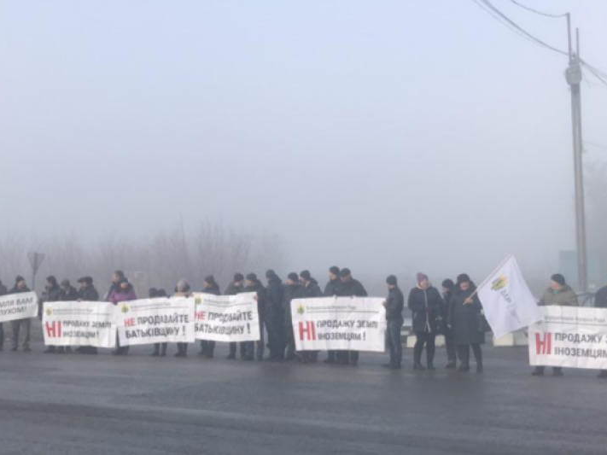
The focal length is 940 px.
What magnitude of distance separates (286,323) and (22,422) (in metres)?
7.89

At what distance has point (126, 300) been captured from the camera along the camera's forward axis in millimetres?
21464

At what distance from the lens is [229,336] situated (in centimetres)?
1970

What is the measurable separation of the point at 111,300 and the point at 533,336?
1005cm

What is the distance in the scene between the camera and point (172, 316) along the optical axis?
20.7 metres

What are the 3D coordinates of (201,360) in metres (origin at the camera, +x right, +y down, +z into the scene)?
(-2.13, 2.77, 19.43)

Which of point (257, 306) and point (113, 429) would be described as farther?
point (257, 306)

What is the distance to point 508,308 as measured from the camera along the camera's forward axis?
16.5 m

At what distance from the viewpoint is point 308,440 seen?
406 inches

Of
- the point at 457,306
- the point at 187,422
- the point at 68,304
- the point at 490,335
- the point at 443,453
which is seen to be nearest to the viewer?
the point at 443,453

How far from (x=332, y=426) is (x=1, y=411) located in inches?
192

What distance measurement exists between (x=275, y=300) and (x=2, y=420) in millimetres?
7965

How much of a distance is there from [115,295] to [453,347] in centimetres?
845

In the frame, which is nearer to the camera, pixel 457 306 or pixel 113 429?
pixel 113 429

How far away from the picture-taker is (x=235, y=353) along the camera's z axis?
20.0 meters

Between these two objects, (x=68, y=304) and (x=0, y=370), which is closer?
(x=0, y=370)

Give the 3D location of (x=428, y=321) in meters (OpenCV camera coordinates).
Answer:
(2.31, 1.73, 17.23)

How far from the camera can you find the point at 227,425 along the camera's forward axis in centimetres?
1135

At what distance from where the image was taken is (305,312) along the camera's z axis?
1873cm

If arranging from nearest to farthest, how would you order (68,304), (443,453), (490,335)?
(443,453) < (68,304) < (490,335)

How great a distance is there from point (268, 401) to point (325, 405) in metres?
0.93

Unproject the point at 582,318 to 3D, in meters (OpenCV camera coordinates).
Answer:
(4.79, 1.57, 16.06)

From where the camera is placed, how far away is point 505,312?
54.3 ft
